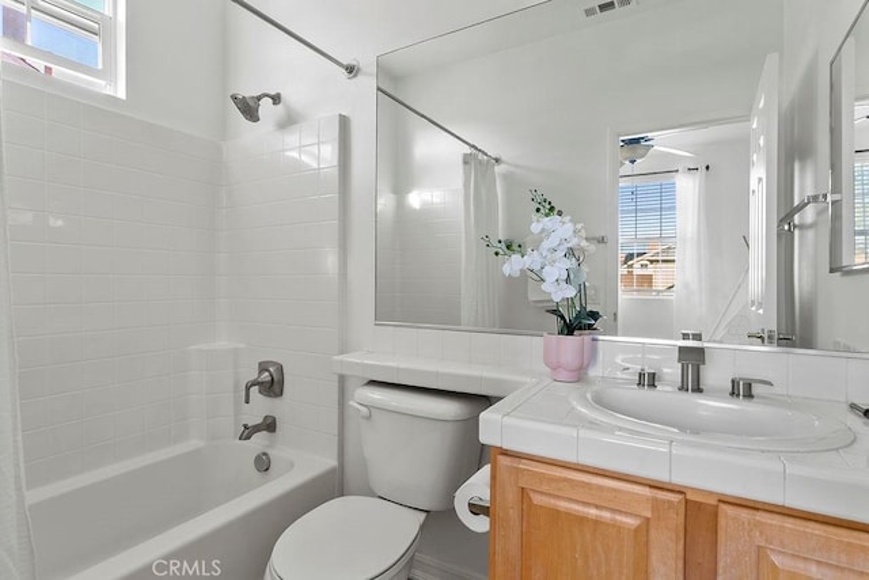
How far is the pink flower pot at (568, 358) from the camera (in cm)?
124.9
